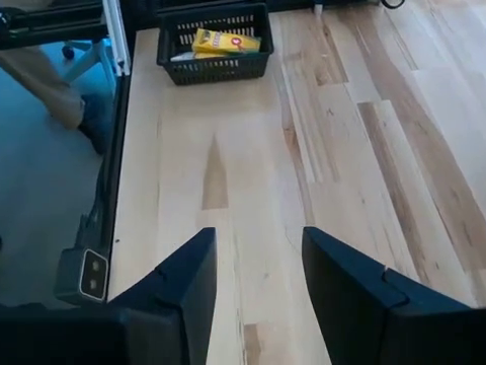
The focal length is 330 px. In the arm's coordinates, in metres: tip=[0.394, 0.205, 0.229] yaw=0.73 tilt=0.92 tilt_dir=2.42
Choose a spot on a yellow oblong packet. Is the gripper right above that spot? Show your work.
Yellow oblong packet: at (213, 42)
Where the gripper would land: (284, 333)
Gap right in the image: about -0.071 m
Gap up in the image: about 0.381 m
Image right, in the arm's axes = (cos(yaw), sin(yaw)) = (cos(0.73), sin(0.73)) = (0.745, 0.667)
Image up, in the arm's axes = (-sin(yaw), cos(yaw)) = (-0.667, 0.745)
Move = gap right * image right + gap up * image up = -0.071 * (0.745, 0.667) + 0.381 * (-0.667, 0.745) = (-0.307, 0.236) m
Target = tip + move = (0.394, 0.205) + (-0.307, 0.236) = (0.087, 0.441) m
Length of the move = sqrt((-0.307)^2 + 0.236^2) = 0.387 m
Lined up (within 0.02 m)? 0.387 >= 0.02, so no
